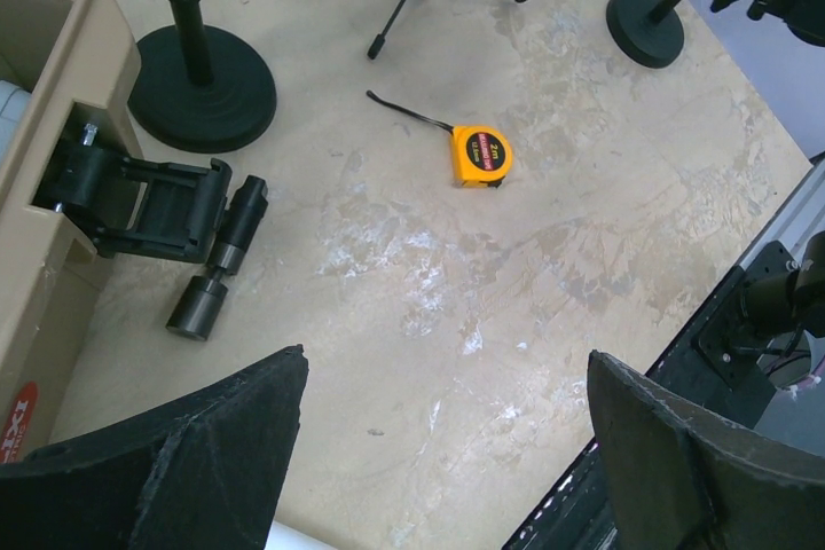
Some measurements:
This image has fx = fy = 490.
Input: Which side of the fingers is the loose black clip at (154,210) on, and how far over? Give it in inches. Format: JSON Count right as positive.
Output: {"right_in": -6.1}
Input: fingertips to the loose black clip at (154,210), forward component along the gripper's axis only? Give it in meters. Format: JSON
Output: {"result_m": 0.112}
